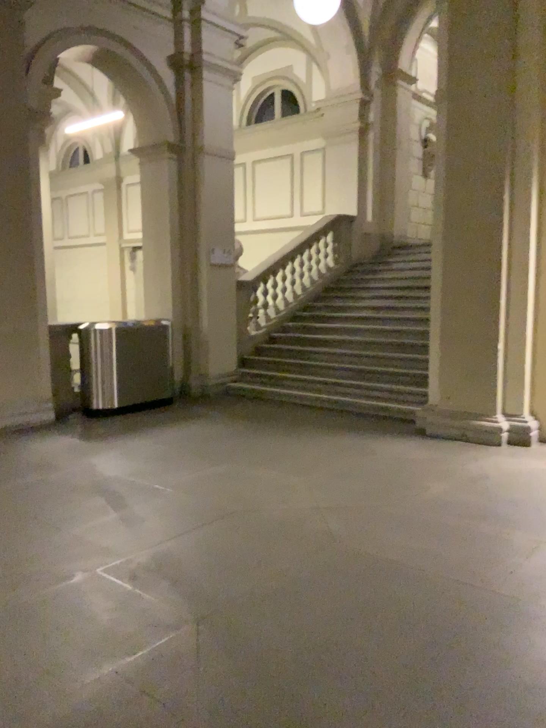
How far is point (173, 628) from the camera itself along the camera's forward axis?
2453 millimetres

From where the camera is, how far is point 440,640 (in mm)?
2367

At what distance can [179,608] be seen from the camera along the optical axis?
103 inches

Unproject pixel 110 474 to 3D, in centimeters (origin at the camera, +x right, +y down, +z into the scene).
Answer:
(-118, 87, 445)

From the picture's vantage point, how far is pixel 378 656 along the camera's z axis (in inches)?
88.8

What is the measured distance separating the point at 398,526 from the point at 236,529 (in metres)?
0.93

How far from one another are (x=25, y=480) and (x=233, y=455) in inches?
61.6

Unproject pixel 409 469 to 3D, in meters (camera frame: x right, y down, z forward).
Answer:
(1.03, 0.85, 4.56)

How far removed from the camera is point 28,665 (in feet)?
7.30

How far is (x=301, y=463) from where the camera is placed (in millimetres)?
4711

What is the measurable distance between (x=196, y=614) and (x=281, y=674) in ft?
1.76

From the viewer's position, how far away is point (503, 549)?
319cm

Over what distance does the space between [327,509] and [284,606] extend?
1.20 meters

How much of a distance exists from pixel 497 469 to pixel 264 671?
2.91 meters

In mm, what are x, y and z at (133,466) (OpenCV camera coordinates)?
(-1058, 845, 4645)

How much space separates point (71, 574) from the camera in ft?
9.59

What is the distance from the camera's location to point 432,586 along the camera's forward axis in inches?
110
